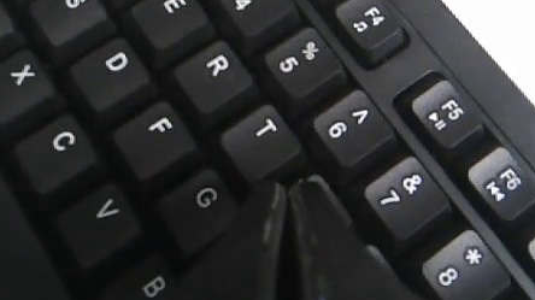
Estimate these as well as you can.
Which way is the keyboard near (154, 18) from the hand, and how far along each of the hand's axes?

Left 3.0 centimetres, up 4.0 centimetres and forward 3.7 centimetres

